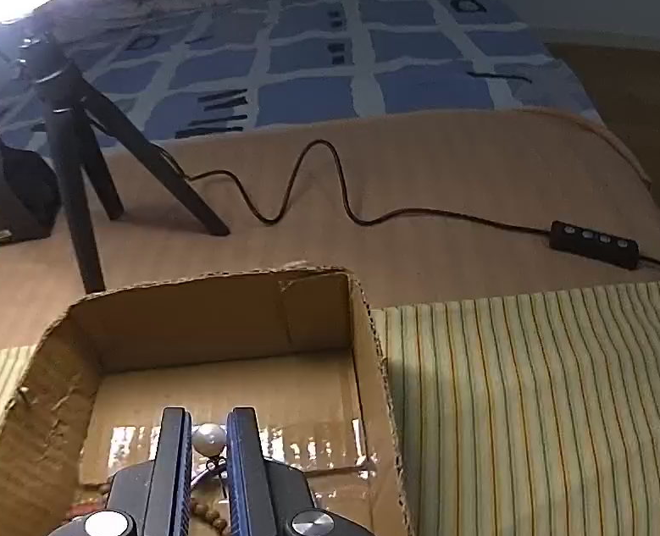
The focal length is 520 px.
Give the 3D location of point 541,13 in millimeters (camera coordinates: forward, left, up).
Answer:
(1386, -695, 770)

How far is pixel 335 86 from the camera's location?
59.6 cm

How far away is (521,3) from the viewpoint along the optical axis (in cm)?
137.2

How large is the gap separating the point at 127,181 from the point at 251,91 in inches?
8.52

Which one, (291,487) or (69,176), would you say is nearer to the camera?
(291,487)

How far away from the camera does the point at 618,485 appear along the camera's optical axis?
217mm

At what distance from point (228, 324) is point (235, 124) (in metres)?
0.335

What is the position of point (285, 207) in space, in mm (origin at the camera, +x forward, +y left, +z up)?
(409, 34, 48)

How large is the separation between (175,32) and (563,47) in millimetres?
1190

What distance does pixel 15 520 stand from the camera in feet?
0.619

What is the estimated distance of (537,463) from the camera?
0.769ft

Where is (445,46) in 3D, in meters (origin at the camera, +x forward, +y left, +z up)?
(0.665, -0.171, 0.301)

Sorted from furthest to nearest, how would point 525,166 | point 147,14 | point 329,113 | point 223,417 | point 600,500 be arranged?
1. point 147,14
2. point 329,113
3. point 525,166
4. point 223,417
5. point 600,500

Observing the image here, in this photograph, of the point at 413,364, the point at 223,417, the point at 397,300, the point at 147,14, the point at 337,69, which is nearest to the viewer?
the point at 223,417

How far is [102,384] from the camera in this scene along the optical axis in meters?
0.288

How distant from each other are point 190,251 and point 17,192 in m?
0.168

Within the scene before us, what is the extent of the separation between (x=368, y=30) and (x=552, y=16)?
1.016m

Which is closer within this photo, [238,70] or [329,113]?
[329,113]

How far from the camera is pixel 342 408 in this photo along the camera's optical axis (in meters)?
0.266

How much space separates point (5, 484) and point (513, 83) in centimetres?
60.6

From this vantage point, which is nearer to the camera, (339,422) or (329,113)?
(339,422)

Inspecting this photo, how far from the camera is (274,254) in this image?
37.6cm

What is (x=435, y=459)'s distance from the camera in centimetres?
24.6
